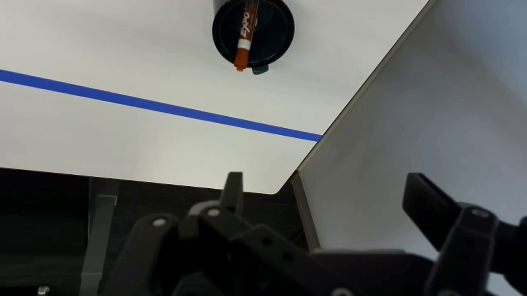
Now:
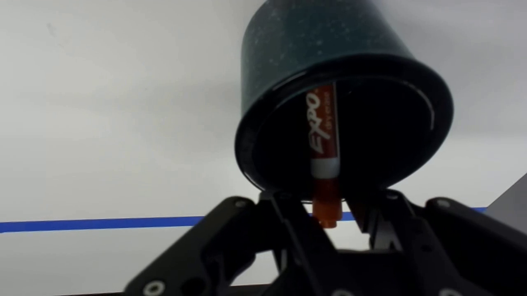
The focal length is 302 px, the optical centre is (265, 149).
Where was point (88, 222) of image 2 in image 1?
[72, 86]
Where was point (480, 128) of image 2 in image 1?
[320, 72]
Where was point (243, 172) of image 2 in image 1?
[213, 33]
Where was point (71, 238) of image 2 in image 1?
[49, 99]
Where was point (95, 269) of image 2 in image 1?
[50, 139]
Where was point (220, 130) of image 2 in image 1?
[189, 34]
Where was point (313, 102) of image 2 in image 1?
[246, 15]
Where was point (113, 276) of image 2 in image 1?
[61, 150]
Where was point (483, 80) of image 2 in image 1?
[320, 42]
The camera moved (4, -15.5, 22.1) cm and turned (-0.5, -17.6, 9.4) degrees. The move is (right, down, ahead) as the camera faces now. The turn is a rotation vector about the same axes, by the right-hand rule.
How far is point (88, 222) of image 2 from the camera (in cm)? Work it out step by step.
In image 1: (72, 86)
Lens distortion: small
Corrected for the turn = (72, 86) rotated by (0.5, 17.6, -9.4) degrees = (177, 113)
Disparity in y = 113 - 222 = -109 px
Pixels from centre = 113 - 149 = -36 px
Depth = (focal length * move down - pixels from centre * move ahead) / disparity = (302 * (-15.5) - (-36) * 22.1) / (-109) = (-4681 - (-795.6)) / (-109) = -3885.4 / (-109) = 35.6 cm
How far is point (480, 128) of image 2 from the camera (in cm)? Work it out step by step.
In image 1: (320, 72)
Lens distortion: small
Corrected for the turn = (320, 72) rotated by (0.5, 17.6, -9.4) degrees = (409, 44)
Disparity in y = 44 - 128 = -84 px
Pixels from centre = 44 - 149 = -105 px
Depth = (focal length * move down - pixels from centre * move ahead) / disparity = (302 * (-15.5) - (-105) * 22.1) / (-84) = (-4681 - (-2320.5)) / (-84) = -2360.5 / (-84) = 28.1 cm
